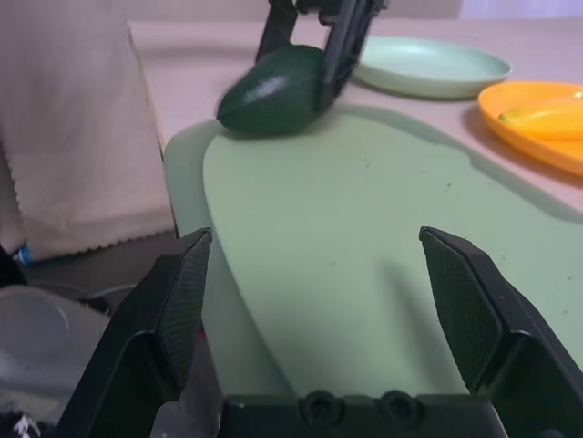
width (the dark green avocado) ... 6 cm
